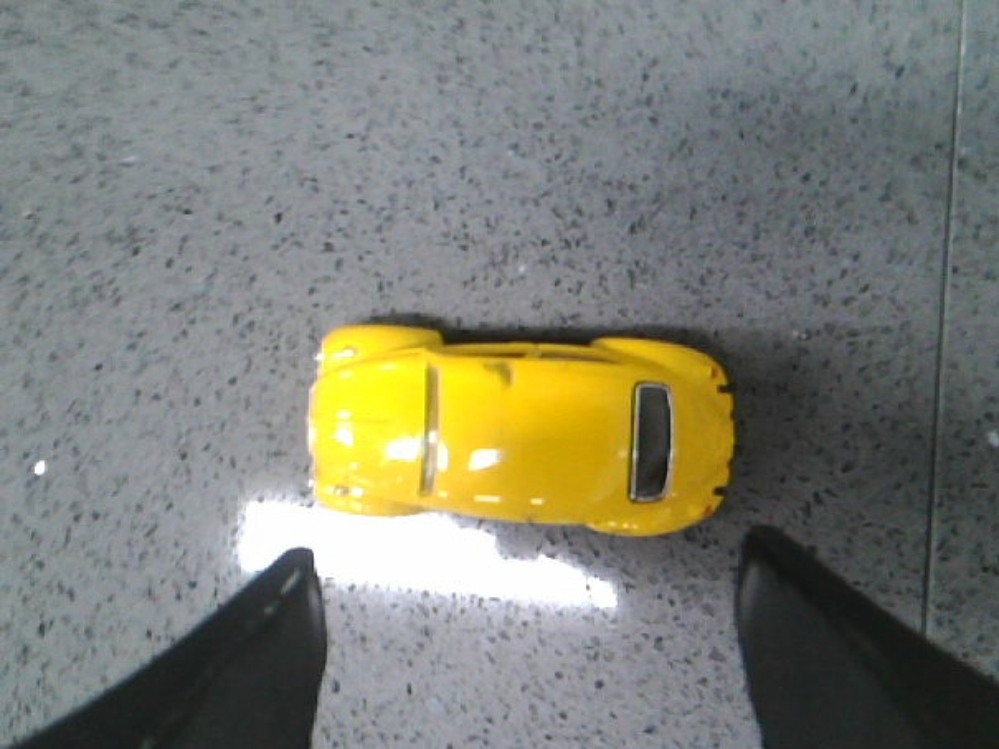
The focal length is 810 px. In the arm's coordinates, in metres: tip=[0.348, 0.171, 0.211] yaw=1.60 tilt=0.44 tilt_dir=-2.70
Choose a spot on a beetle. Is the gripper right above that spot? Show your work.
Beetle: pixel (520, 451)
Spot straight below the gripper: (598, 530)
Offset right in the image ≈ -0.016 m
Offset up in the image ≈ 0.018 m
Image right, in the arm's axes = (cos(yaw), sin(yaw)) = (cos(1.60), sin(1.60)) = (-0.029, 1.000)
Image up, in the arm's axes = (-sin(yaw), cos(yaw)) = (-1.000, -0.029)
Move = offset right × image right + offset up × image up = -0.016 × (-0.029, 1.000) + 0.018 × (-1.000, -0.029) = (-0.018, -0.017) m
New position = tip + move = (0.348, 0.171) + (-0.018, -0.017) = (0.330, 0.154) m
Distance to move = √((-0.018)² + (-0.017)²) = 0.025 m
Lined up (within 0.02 m)? 0.025 ≥ 0.02, so no
